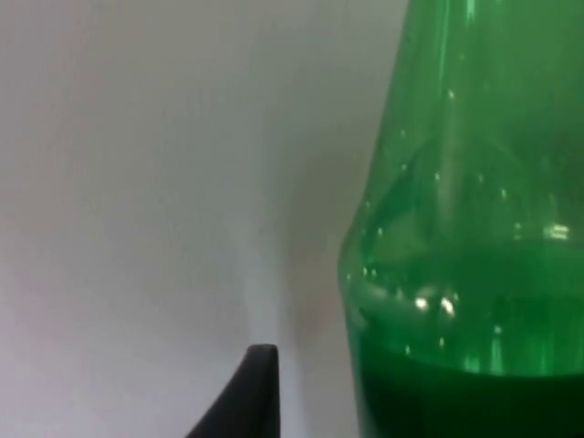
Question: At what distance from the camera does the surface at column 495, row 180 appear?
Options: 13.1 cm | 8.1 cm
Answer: 13.1 cm

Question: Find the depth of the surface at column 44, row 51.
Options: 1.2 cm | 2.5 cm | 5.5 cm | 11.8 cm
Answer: 11.8 cm

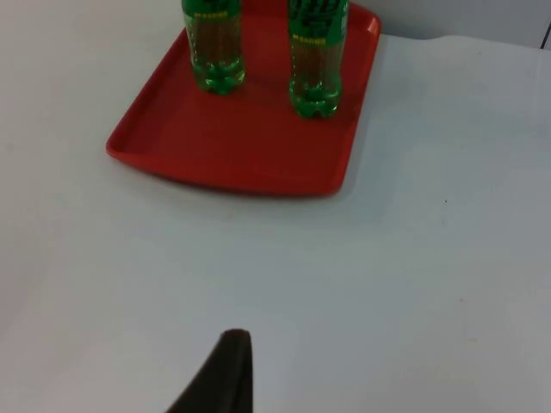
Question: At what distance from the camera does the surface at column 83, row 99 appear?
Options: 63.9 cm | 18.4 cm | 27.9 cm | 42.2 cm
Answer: 63.9 cm

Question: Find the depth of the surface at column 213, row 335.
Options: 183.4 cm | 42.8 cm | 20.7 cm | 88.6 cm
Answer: 42.8 cm

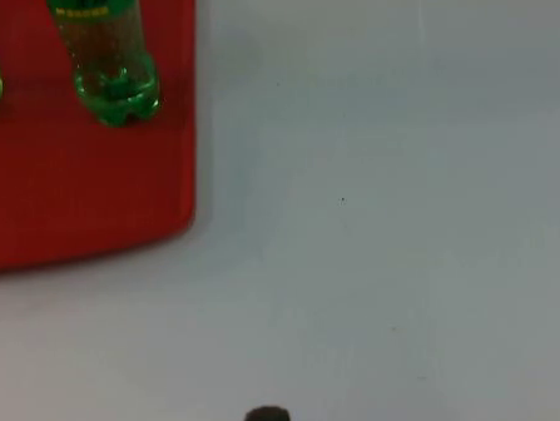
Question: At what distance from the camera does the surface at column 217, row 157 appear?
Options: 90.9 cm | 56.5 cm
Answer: 56.5 cm

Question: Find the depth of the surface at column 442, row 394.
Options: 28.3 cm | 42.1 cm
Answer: 42.1 cm

